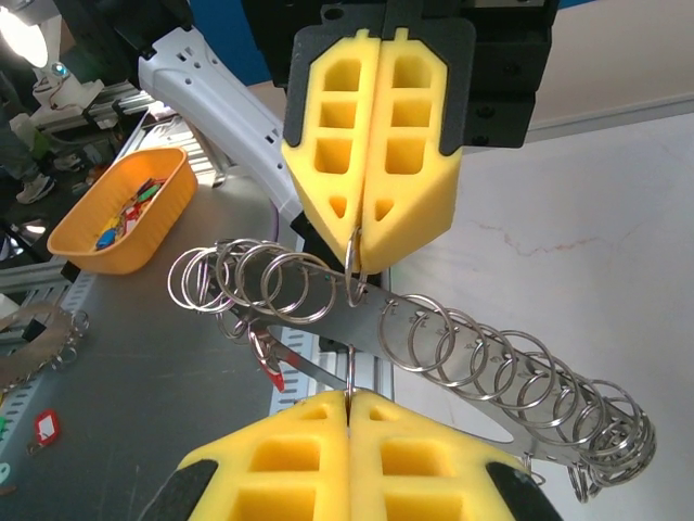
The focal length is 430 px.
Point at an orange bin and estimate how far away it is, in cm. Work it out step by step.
Location: (78, 232)
Endpoints: (81, 267), (184, 151)
Apparent span = sqrt((184 - 81)^2 + (267 - 151)^2) = 155 px
Actual span ≈ 24.5 cm
Depth = focal length * actual span / apparent span = 430 * 24.5 / 155 = 68.0 cm
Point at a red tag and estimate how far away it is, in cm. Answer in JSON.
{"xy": [47, 429], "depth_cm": 49.2}
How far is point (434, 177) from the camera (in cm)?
11.0
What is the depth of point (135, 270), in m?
0.643
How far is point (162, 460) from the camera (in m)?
0.433
